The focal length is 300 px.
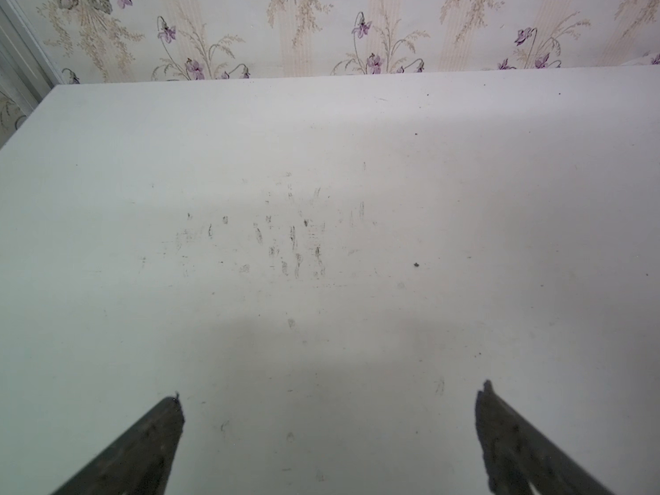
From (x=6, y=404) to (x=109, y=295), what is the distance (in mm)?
67

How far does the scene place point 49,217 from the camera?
23.5 centimetres

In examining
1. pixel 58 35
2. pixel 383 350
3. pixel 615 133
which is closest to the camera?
pixel 383 350

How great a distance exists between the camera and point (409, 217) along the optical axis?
0.24 metres

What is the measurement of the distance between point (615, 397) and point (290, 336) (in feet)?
0.60

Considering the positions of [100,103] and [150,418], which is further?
[100,103]

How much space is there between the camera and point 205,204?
244 millimetres

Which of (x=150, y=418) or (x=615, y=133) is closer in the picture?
(x=150, y=418)

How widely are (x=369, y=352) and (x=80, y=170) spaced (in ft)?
0.95

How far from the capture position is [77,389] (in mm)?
165

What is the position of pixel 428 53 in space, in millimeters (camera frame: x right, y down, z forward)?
(129, -238, 385)

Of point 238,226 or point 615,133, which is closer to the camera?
point 238,226

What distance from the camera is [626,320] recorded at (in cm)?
18.8

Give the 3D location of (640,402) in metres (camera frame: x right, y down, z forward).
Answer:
(0.168, 0.078, 0.161)

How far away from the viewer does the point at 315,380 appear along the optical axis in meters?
0.17

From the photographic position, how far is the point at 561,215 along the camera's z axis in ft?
0.78

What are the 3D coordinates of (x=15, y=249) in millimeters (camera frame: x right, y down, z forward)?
(-230, 2, 218)

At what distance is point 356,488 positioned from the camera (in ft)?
0.46

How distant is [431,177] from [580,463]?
198mm

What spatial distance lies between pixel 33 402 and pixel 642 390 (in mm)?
331

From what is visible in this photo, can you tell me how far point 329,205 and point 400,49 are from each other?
0.868 feet

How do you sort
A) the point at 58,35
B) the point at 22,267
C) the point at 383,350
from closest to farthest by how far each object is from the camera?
the point at 383,350
the point at 22,267
the point at 58,35

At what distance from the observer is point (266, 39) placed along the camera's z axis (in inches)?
14.03
